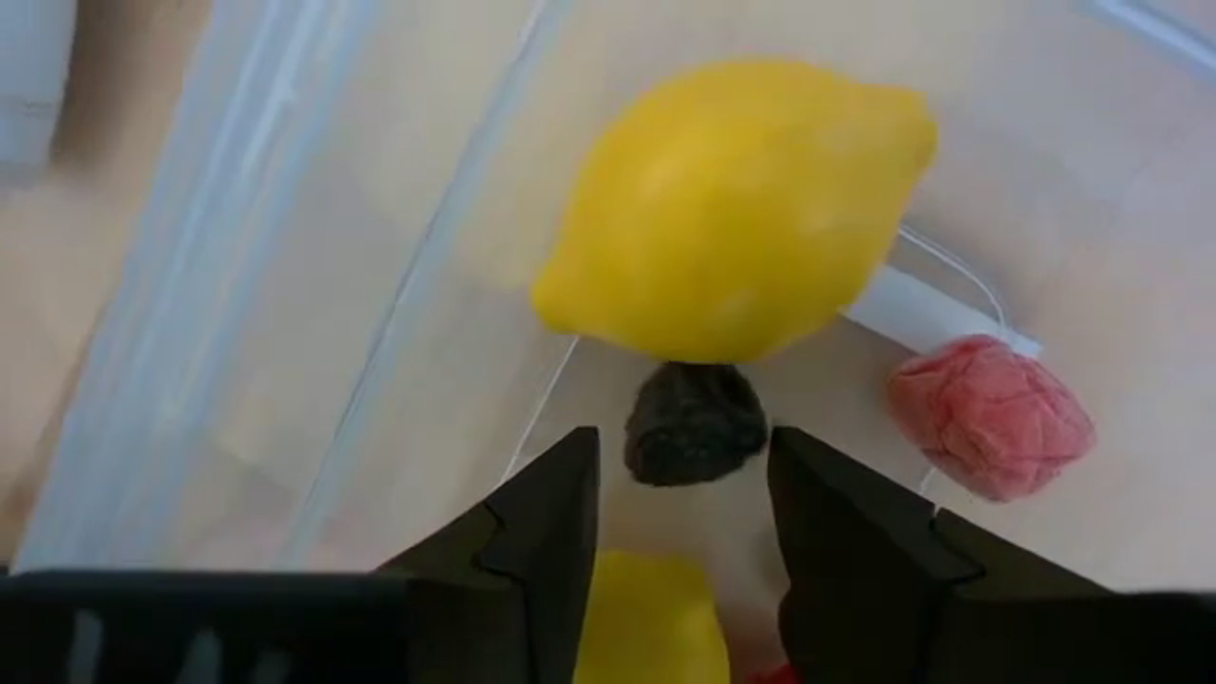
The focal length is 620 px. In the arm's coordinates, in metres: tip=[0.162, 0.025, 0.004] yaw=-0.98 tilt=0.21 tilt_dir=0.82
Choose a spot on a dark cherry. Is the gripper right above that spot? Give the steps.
Dark cherry: at (694, 422)
Going straight down, the gripper lands at: (670, 455)
Offset right in the picture ~ 0.003 m
Offset up in the picture ~ 0.009 m
Picture right, in the arm's axes = (cos(yaw), sin(yaw)) = (cos(-0.98), sin(-0.98)) = (0.557, -0.830)
Picture up, in the arm's axes = (-sin(yaw), cos(yaw)) = (0.830, 0.557)
Move = offset right * picture right + offset up * picture up = 0.003 * (0.557, -0.830) + 0.009 * (0.830, 0.557) = (0.009, 0.003) m
Target = tip + move = (0.162, 0.025) + (0.009, 0.003) = (0.171, 0.028) m
Distance to move = sqrt(0.009**2 + 0.003**2) = 0.009 m
Lined up (within 0.02 m)? 0.009 < 0.02, so yes
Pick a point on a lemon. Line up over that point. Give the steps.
Lemon: at (738, 206)
Going straight down, the gripper lands at: (670, 455)
Offset right in the picture ~ 0.008 m
Offset up in the picture ~ 0.042 m
Picture right, in the arm's axes = (cos(yaw), sin(yaw)) = (cos(-0.98), sin(-0.98)) = (0.557, -0.830)
Picture up, in the arm's axes = (-sin(yaw), cos(yaw)) = (0.830, 0.557)
Move = offset right * picture right + offset up * picture up = 0.008 * (0.557, -0.830) + 0.042 * (0.830, 0.557) = (0.039, 0.017) m
Target = tip + move = (0.162, 0.025) + (0.039, 0.017) = (0.201, 0.042) m
Distance to move = sqrt(0.039**2 + 0.017**2) = 0.043 m
Lined up before moving (within 0.02 m)? 0.043 >= 0.02, so no
